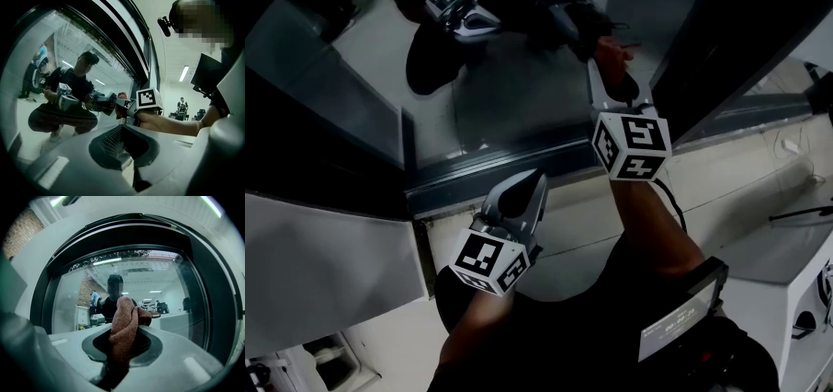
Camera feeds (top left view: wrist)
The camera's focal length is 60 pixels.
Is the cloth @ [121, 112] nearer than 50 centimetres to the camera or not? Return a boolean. True
